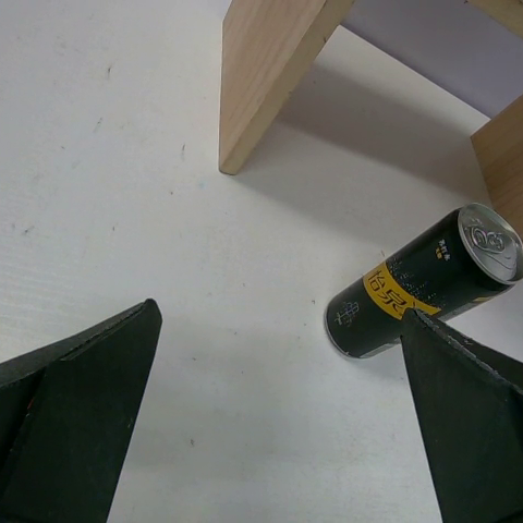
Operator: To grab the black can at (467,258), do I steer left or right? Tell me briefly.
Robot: Right for the black can.
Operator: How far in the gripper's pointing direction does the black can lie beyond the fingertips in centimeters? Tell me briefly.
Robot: 6.9 cm ahead.
